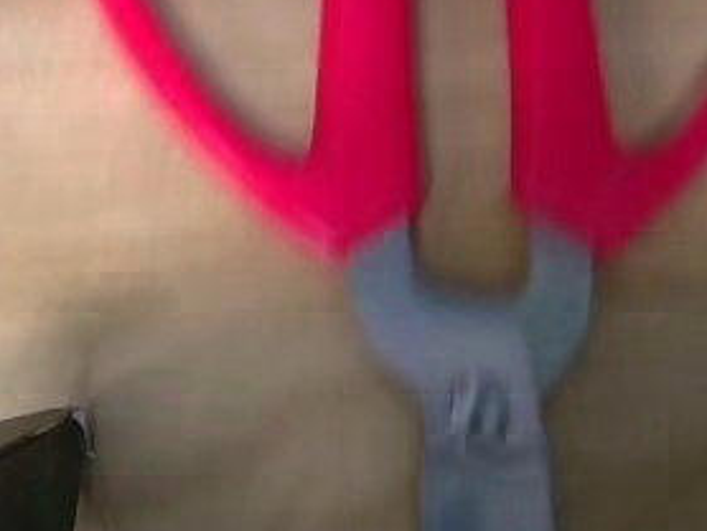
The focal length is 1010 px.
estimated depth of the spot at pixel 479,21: 11.9 centimetres
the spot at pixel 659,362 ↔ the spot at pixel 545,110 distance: 3.0 centimetres
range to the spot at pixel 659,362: 10.7 centimetres
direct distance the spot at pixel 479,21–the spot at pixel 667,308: 4.0 centimetres
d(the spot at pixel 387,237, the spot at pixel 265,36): 2.9 centimetres
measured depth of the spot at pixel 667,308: 10.9 centimetres
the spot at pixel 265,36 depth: 11.9 centimetres
